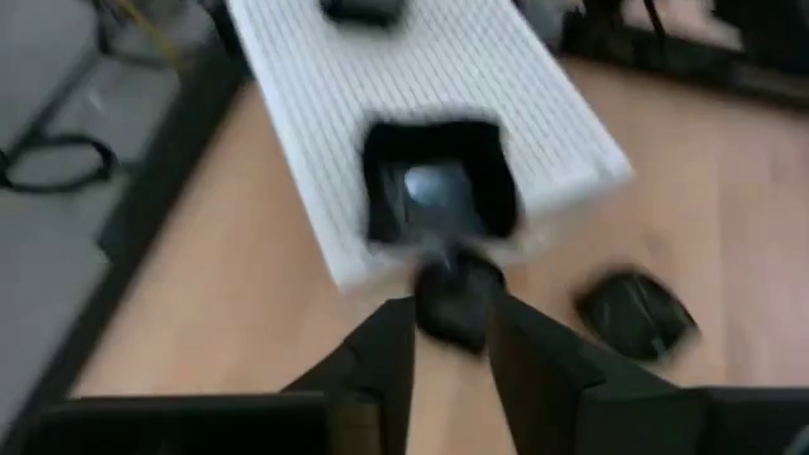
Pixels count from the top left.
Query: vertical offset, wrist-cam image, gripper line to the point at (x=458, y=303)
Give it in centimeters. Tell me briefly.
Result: 12.0 centimeters down in the wrist view.
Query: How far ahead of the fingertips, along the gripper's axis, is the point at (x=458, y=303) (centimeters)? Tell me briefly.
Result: 20.8 centimeters.
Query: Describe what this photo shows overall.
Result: A blurry view looks down on a light wood-toned surface, with dark gripper parts along the bottom edge. A white board or box with a fine textured pattern lies on the surface with dark objects on it, and another dark object sits to its right. A grey area with a dark looped cable is visible on the left.
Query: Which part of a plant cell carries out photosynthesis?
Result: The chloroplast.
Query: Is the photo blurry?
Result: Yes, quite blurry.
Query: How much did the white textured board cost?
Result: The photo doesn't show what it cost, so I can't tell.
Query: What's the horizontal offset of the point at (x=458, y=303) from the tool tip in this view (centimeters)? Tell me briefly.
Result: Around 3.2 centimeters right.
